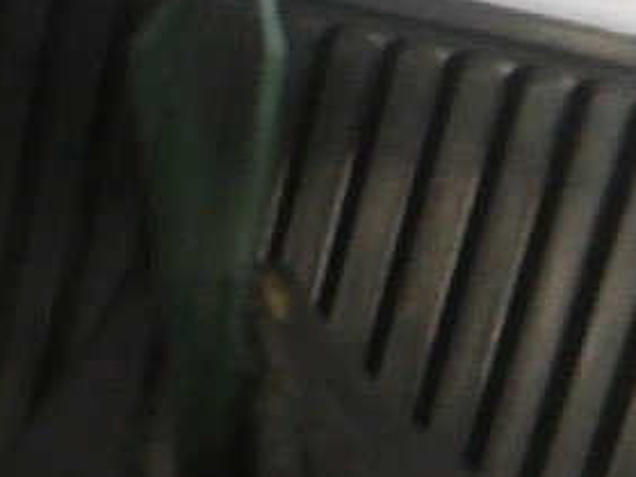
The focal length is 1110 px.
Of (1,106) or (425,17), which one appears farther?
(425,17)

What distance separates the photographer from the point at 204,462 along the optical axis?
93 mm

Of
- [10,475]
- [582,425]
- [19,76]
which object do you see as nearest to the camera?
[10,475]

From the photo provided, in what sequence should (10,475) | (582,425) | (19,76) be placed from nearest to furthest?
(10,475), (19,76), (582,425)

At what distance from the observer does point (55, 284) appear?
6.64 inches

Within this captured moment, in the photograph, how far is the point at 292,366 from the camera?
9.5 centimetres

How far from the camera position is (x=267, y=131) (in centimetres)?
16.1

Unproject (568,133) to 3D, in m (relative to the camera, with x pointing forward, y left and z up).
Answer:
(0.169, -0.037, 0.016)

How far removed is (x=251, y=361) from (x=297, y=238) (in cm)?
7.3

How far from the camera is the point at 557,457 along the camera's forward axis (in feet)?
0.599

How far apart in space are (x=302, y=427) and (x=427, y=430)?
98 mm

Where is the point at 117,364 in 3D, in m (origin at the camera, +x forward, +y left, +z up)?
(0.097, 0.017, -0.011)

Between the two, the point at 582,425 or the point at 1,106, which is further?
the point at 582,425

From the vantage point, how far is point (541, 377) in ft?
0.587

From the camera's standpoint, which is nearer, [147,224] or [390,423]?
[390,423]

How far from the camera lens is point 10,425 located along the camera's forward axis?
17.5 cm

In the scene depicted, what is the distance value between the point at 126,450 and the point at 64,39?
94 millimetres

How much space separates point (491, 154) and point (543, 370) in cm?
3.4

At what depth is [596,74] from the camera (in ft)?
0.562

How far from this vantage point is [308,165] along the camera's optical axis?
167mm

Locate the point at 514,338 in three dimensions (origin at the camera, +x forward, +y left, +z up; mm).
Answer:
(177, -29, -15)

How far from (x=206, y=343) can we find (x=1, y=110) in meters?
0.071
